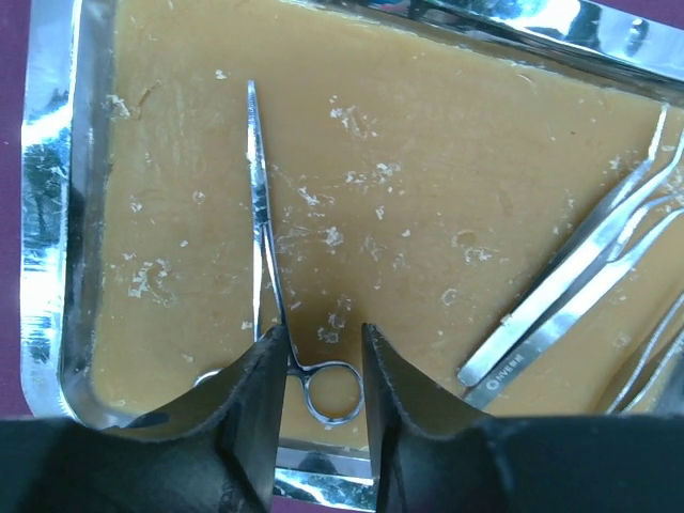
[request] Tell which is farther away: the tray @ (x=48, y=214) or pixel (x=313, y=473).
[reply] pixel (x=313, y=473)
[request] Tell which is farther away: pixel (x=518, y=335) or pixel (x=329, y=98).
[reply] pixel (x=518, y=335)
[request] Tell which is farther away: pixel (x=257, y=496) or pixel (x=81, y=283).
[reply] pixel (x=81, y=283)
[request] Depth to pixel (x=425, y=160), please.
[reply] 14cm
[request] Kindly provide the distance between pixel (x=99, y=413) and pixel (x=518, y=335).
[reply] 16cm
[request] How far from pixel (x=313, y=473) is the tray @ (x=48, y=214)?
[reply] 13cm
[request] Determine whether pixel (x=99, y=413) is located at a distance greater than 8cm from the camera. (yes/no)
[reply] yes
[request] Estimate the real-world distance between pixel (x=329, y=98) and pixel (x=425, y=160).
[reply] 4cm
